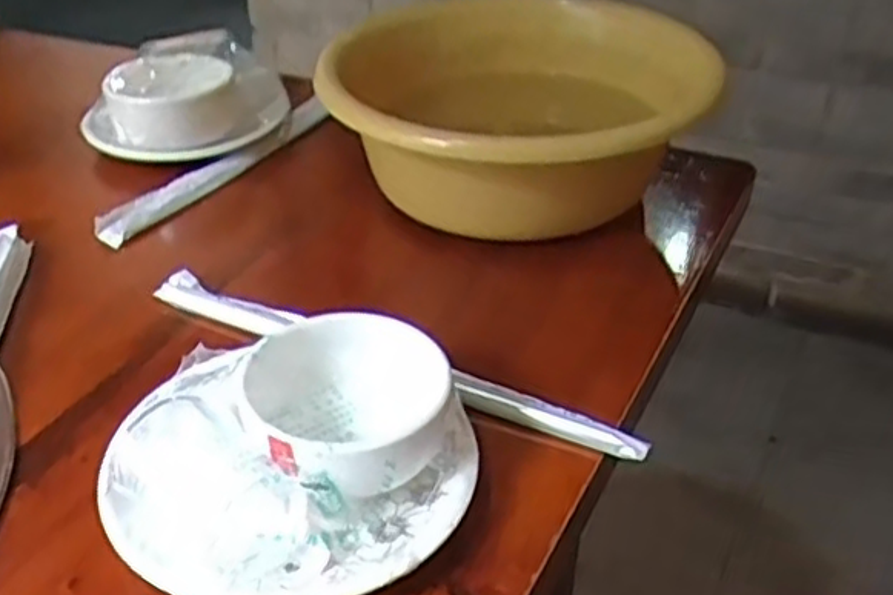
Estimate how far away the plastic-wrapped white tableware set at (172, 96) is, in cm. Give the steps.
Opposite edges: (79, 126), (283, 85)
Real span ≈ 15.7 cm
Span in the image = √((283 − 79)² + (126 − 85)²) = 208 px
Focal length ≈ 890 px
Depth = focal length × real span / span in the image = 890 × 15.7 / 208 = 67.2 cm
